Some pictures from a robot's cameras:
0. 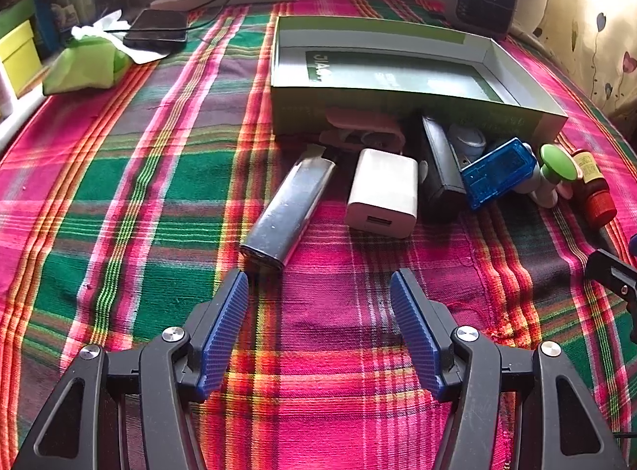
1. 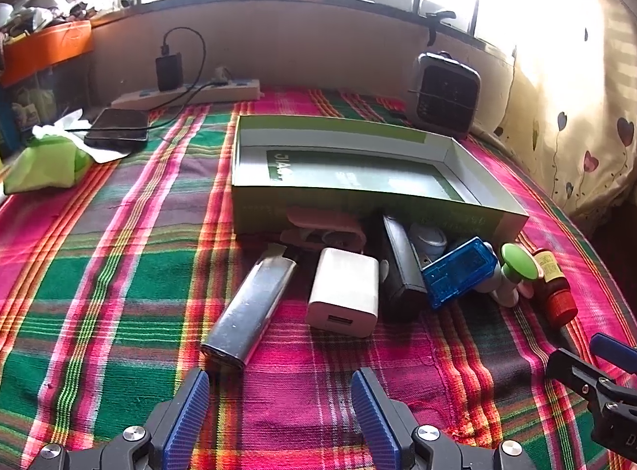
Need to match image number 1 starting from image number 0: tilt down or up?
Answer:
up
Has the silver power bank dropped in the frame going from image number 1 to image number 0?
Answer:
no
